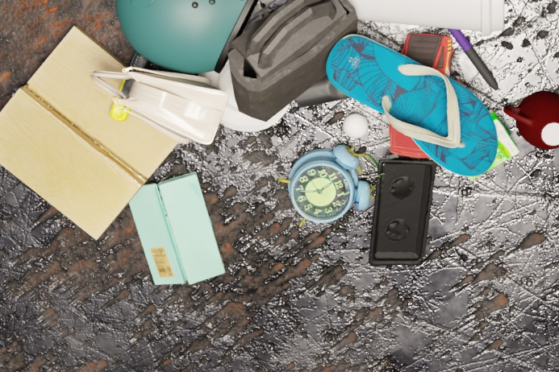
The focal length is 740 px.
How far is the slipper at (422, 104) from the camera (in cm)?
104.7
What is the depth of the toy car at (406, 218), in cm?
118.2
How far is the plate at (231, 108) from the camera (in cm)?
119.2
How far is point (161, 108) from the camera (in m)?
1.04
